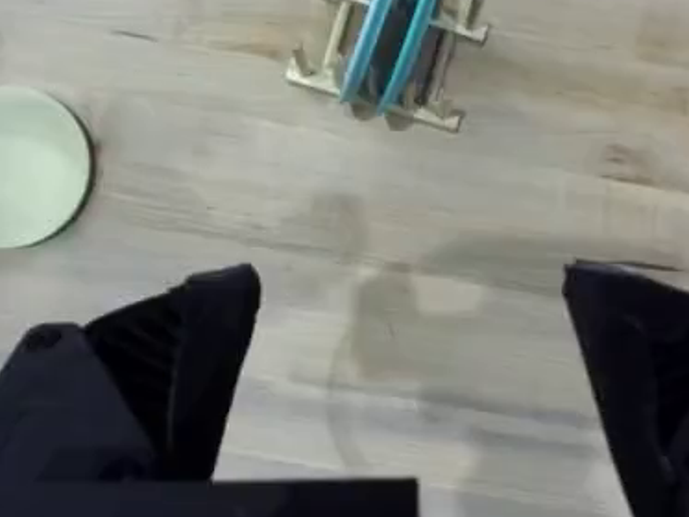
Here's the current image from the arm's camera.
So how far away from us is the spot at pixel [375, 154] in this picture in centimetres? -> 48.6 cm
distance from camera to the spot at pixel [407, 421] in centimetres? -> 48.1 cm
depth of the spot at pixel [398, 102]
Use centimetres. -> 47.2 cm
I'd like the distance from the camera to the spot at pixel [455, 312]. Use centimetres. -> 48.0 cm
How much distance lies between the spot at pixel [398, 102] and the spot at pixel [431, 128], point to point in centimetres? -> 3.2 cm
Tell me how far into the scene the spot at pixel [287, 346] sits, measured from the camera. Use centimetres. -> 48.8 cm
Camera distance of the spot at pixel [431, 128] in centimetres? -> 48.4 cm
what depth is the spot at pixel [229, 95] at
Use centimetres. -> 49.4 cm
